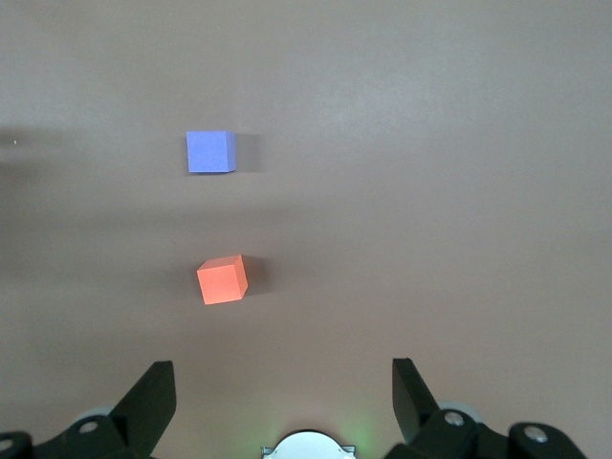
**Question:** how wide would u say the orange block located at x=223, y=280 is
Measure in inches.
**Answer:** Maybe 3.0 in.

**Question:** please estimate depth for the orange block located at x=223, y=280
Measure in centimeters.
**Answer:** Approximately 59.3 cm.

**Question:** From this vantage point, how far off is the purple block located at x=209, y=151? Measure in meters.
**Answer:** Estimated at 0.552 m.

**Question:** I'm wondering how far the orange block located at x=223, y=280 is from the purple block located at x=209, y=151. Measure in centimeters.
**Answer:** roughly 20.3 cm

